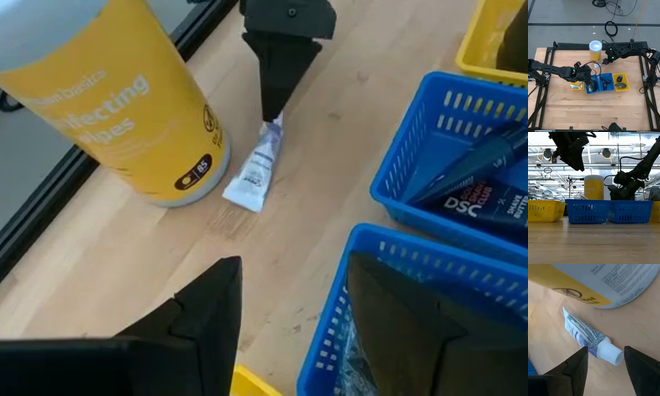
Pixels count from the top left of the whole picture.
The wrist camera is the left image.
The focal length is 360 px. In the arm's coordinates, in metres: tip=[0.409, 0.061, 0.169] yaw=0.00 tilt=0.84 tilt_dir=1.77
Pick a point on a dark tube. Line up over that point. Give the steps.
Dark tube: pixel (520, 209)
Spot straight below the gripper: (319, 320)
Gap right in the picture ≈ 0.140 m
Gap up in the picture ≈ 0.071 m
Picture right, in the arm's axes = (cos(yaw), sin(yaw)) = (cos(0.00), sin(0.00)) = (1.000, 0.000)
Picture up, in the arm's axes = (-sin(yaw), cos(yaw)) = (0.000, 1.000)
Move = gap right × picture right + gap up × picture up = 0.140 × (1.000, 0.000) + 0.071 × (0.000, 1.000) = (0.140, 0.071) m
Goal = tip + move = (0.409, 0.061) + (0.140, 0.071) = (0.549, 0.132) m
Distance to move = √(0.140² + 0.071²) = 0.157 m
Lined up before the move (within 0.02 m)? 0.157 ≥ 0.02, so no
